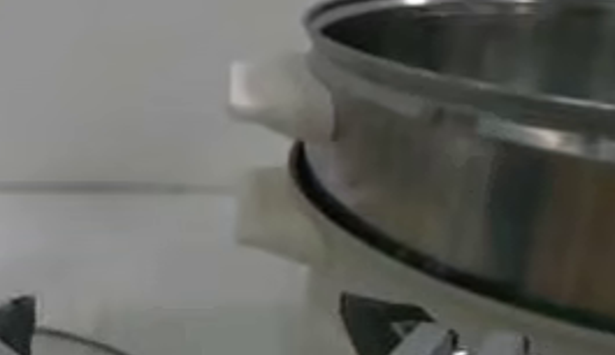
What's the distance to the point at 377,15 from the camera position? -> 17.2 inches
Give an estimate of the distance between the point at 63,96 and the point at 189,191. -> 5.8 inches
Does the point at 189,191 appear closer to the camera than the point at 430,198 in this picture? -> No
